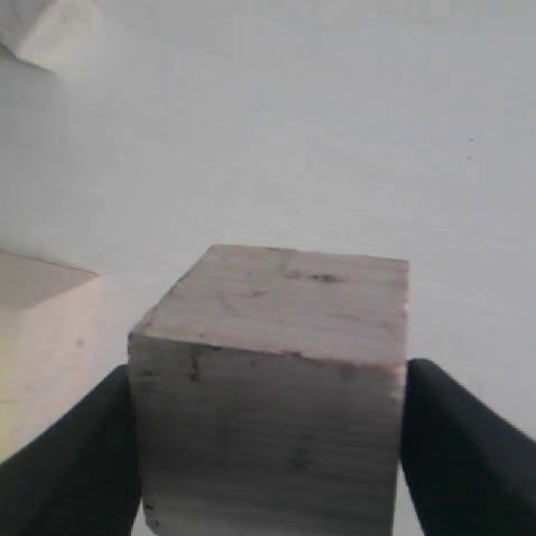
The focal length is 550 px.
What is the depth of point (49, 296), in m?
0.238
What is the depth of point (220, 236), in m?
0.275
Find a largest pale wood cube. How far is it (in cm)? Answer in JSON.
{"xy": [36, 305], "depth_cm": 22.4}
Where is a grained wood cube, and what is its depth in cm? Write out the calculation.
Pixel: (266, 361)
Opposite edges: (132, 391), (402, 399)
Apparent size = √((402 - 132)² + (399 - 391)²) = 270 px
Real size ≈ 4.6 cm
Depth = focal length · real size / apparent size = 550 · 4.6 / 270 = 9.4 cm
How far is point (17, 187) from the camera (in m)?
0.281
